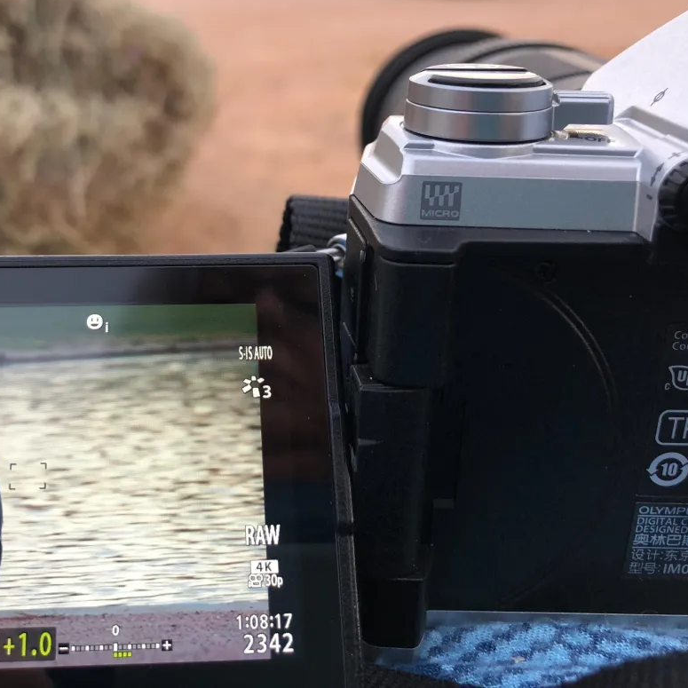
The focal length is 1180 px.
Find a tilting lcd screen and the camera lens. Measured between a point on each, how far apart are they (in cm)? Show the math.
Tilting lcd screen: pixel (13, 491), depth ≈ 14.8 cm
Camera lens: pixel (467, 52), depth ≈ 21.9 cm
Gap in the image plane ≈ 9.9 cm
Depth gap = 21.9 - 14.8 = 7.1 cm
Distance = √(gap in the image plane² + depth gap²) = √(9.9² + 7.1²) = 12.2 cm
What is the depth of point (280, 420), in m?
0.151
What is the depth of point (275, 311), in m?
0.155
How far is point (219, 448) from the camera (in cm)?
15.0
